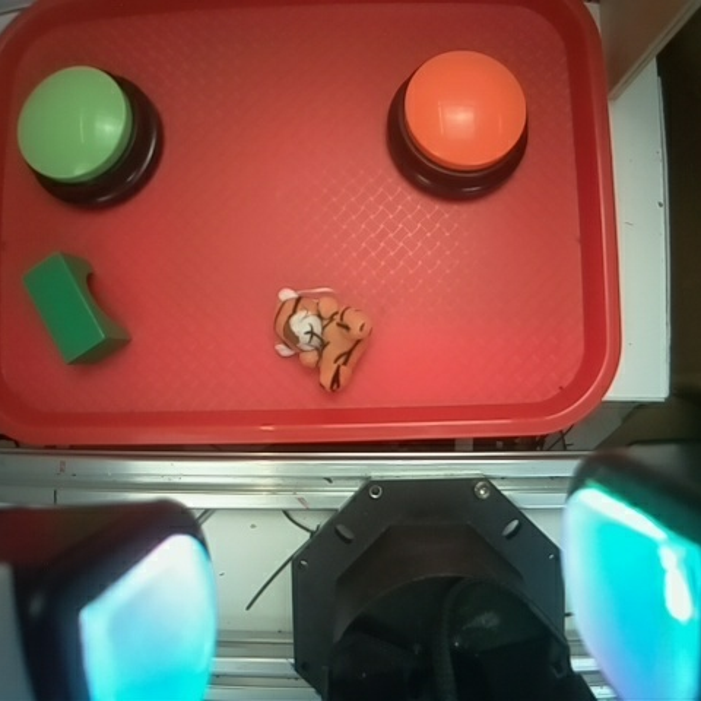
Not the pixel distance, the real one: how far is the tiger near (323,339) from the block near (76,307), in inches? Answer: 6 in
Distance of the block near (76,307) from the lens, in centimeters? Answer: 26 cm
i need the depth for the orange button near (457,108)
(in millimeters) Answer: 264 mm
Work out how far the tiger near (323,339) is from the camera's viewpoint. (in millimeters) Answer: 267 mm
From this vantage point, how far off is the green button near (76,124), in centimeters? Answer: 26 cm
